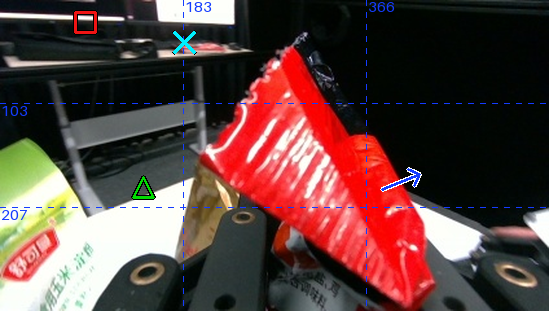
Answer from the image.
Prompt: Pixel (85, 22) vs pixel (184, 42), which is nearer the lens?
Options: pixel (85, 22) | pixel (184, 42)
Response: pixel (85, 22)

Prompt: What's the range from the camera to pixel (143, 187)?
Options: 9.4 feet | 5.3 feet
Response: 5.3 feet

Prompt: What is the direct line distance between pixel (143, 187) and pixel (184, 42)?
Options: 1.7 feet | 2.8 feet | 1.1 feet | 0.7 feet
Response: 2.8 feet

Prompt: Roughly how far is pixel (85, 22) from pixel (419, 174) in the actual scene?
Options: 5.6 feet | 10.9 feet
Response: 5.6 feet

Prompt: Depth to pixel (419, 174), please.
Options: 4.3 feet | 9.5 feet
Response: 4.3 feet

